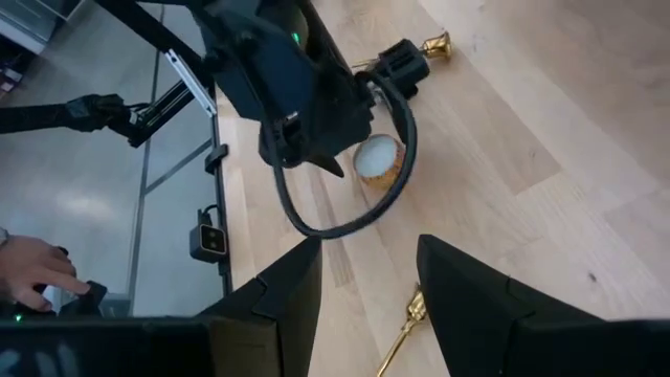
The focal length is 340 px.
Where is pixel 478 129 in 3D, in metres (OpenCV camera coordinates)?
(0.156, -0.068, 0.371)

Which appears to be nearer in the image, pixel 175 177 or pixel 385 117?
pixel 385 117

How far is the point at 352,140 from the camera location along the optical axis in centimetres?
29.5

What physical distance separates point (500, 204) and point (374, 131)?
0.188m

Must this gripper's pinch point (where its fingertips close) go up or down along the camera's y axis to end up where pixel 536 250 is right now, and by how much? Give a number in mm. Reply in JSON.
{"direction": "down", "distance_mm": 34}

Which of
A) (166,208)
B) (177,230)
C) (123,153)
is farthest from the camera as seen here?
(123,153)

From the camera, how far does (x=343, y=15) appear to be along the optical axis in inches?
23.26

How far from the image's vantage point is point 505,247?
31.2 cm

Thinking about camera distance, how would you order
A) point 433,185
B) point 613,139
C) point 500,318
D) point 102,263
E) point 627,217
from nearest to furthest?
point 500,318
point 627,217
point 613,139
point 433,185
point 102,263

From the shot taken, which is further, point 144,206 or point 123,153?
point 123,153

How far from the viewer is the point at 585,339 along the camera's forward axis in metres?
0.042

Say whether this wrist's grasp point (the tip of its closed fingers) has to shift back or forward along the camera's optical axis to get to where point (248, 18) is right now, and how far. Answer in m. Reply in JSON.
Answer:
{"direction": "forward", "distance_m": 0.081}

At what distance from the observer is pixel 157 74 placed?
308.0cm

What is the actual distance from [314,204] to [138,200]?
7.934 ft

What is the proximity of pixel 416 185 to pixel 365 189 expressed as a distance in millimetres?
65

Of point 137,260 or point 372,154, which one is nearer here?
point 372,154

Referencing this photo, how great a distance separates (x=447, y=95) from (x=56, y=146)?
16.348 ft

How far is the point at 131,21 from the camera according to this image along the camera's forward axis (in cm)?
61.9

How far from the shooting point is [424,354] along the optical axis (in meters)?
0.313

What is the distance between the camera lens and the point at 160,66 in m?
3.107

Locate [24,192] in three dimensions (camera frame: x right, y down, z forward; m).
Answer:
(-3.689, 0.010, 3.954)

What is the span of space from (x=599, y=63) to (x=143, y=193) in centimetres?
267.3

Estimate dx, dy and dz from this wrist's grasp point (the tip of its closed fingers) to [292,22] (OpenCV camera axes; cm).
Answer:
(-3.9, -12.8, 10.9)

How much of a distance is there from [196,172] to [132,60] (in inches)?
88.93

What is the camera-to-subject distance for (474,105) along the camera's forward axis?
0.385 metres

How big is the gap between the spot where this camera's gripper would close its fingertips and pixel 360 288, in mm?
280

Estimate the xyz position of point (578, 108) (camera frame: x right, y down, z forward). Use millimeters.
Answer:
(234, -80, 324)
